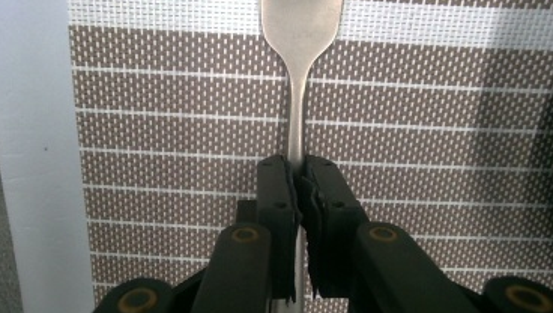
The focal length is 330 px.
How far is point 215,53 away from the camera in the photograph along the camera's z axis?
9.9 centimetres

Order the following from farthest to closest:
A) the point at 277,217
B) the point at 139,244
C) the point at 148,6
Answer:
the point at 139,244, the point at 148,6, the point at 277,217

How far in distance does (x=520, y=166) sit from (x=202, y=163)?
10.7cm

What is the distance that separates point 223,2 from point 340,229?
0.071m

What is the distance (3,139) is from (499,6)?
16.0 cm

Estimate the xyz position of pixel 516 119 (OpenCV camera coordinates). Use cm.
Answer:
(7.7, -1.2, 10.8)

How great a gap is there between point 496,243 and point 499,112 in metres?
0.048

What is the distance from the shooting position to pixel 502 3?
0.323 feet

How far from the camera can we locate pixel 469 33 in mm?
100

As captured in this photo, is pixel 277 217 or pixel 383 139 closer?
pixel 277 217

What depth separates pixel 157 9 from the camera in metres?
0.094

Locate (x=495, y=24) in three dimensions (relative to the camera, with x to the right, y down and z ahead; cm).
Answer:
(6.5, -3.9, 10.0)

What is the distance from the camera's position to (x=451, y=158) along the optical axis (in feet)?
0.362

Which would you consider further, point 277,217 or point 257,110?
point 257,110

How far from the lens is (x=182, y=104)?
10.2cm

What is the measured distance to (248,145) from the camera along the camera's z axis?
0.351 ft

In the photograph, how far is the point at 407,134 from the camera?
0.353 feet

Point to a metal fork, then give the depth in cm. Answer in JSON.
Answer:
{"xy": [299, 72], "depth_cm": 8.6}

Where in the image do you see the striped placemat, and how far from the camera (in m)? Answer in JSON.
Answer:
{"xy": [435, 133], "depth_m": 0.108}
